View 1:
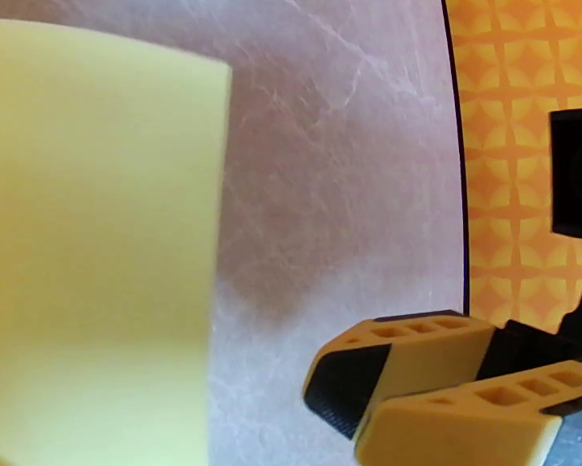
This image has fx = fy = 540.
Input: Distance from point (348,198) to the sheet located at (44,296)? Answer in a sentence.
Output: Measured point to point, the sheet located at (44,296) and point (348,198) are 224 mm apart.
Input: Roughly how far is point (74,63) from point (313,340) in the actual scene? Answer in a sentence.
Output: Measured in 3D, the distance from point (74,63) to point (313,340) is 193 mm.
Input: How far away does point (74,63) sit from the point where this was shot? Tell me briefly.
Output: The depth of point (74,63) is 98 mm.
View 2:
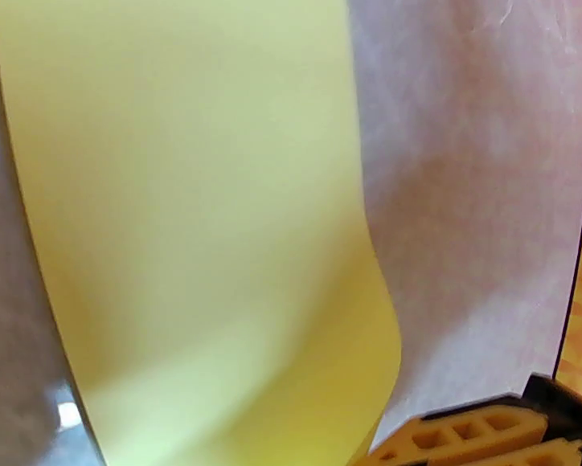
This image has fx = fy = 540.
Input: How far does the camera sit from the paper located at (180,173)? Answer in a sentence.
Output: The distance from the camera to the paper located at (180,173) comes out to 107 mm.
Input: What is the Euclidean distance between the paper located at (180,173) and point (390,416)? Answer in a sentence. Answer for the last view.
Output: Point (390,416) lies at a distance from the paper located at (180,173) of about 146 mm.
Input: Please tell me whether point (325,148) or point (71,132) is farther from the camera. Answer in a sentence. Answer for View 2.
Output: Between point (325,148) and point (71,132), the object deeper in the scene is point (325,148).
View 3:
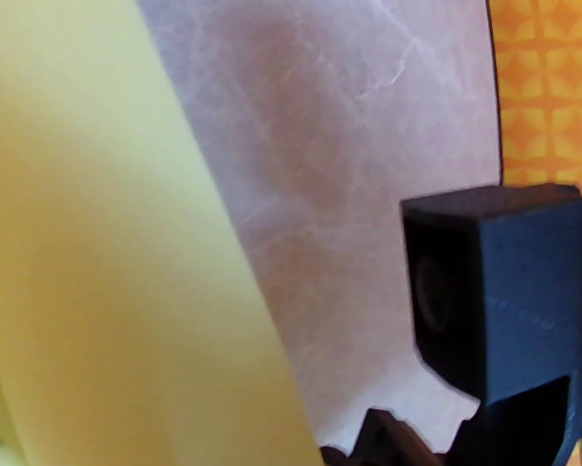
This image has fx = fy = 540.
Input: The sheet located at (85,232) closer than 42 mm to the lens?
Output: No
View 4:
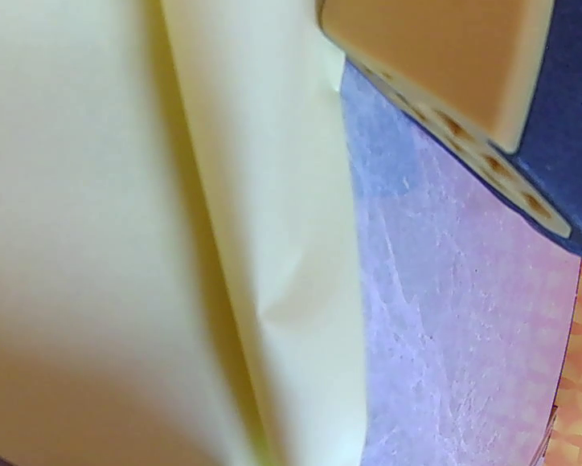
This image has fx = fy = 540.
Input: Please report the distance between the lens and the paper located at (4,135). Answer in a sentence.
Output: The paper located at (4,135) is at a depth of 52 mm.
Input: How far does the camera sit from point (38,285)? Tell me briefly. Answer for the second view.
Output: Point (38,285) lies at roughly 87 mm from the camera.
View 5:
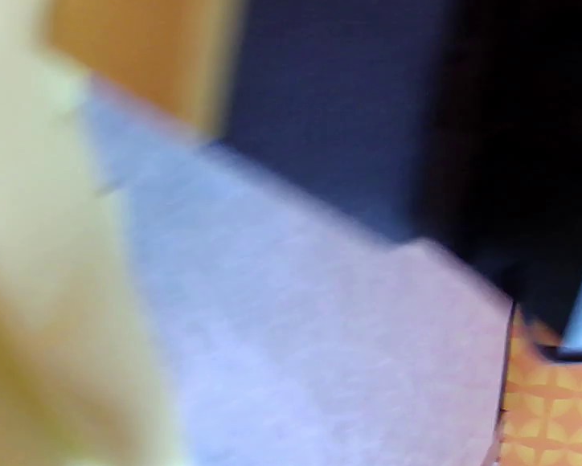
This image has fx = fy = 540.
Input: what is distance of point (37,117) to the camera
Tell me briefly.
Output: In camera coordinates, point (37,117) has a depth of 86 mm.
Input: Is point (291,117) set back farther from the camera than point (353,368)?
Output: No
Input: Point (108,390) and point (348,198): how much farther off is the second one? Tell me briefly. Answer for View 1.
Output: The extra depth of point (348,198) over point (108,390) is 199 mm.
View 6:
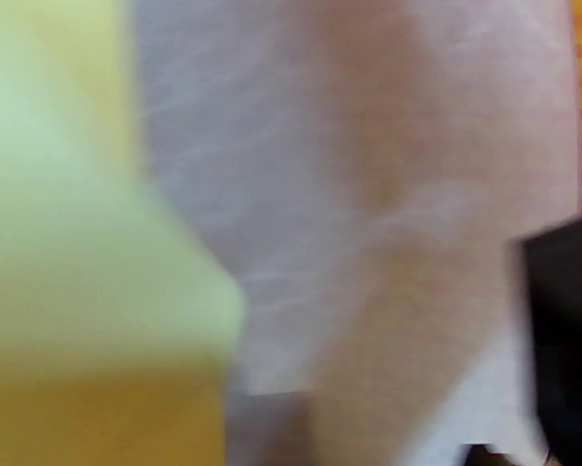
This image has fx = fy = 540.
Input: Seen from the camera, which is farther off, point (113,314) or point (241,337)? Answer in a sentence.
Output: Depth comparison of point (113,314) and point (241,337): the farther is point (241,337).
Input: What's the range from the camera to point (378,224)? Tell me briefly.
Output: Measured from the camera, point (378,224) is 146 mm away.
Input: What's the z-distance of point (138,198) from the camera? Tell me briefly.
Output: In camera coordinates, point (138,198) has a depth of 84 mm.
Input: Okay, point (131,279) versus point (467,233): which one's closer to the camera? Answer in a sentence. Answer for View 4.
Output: Of point (131,279) and point (467,233), nearest the camera position is point (131,279).
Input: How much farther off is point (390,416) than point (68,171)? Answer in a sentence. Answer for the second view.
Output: Taking point (68,171) as the reference, point (390,416) is farther away by 120 mm.
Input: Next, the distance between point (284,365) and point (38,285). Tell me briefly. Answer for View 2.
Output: Between point (284,365) and point (38,285), the distance is 77 mm.
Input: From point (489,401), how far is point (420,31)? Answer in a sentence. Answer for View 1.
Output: In the real scene, point (489,401) and point (420,31) are separated by 430 mm, point to point.
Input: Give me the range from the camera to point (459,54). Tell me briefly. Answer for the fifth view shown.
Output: In camera coordinates, point (459,54) has a depth of 75 mm.
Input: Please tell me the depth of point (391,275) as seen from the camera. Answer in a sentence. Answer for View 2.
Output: The distance from the camera to point (391,275) comes out to 183 mm.
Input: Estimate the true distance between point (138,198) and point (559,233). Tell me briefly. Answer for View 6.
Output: The estimated distance from point (559,233) to point (138,198) is 74 mm.
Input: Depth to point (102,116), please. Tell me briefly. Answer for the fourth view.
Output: The camera depth at point (102,116) is 62 mm.
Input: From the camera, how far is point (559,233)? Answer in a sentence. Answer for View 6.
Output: Seen from the camera, point (559,233) lies at a depth of 90 mm.
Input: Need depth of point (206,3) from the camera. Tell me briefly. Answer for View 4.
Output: In camera coordinates, point (206,3) has a depth of 69 mm.
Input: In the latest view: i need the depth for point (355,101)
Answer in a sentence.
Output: Relative to the camera, point (355,101) sits at a depth of 133 mm.
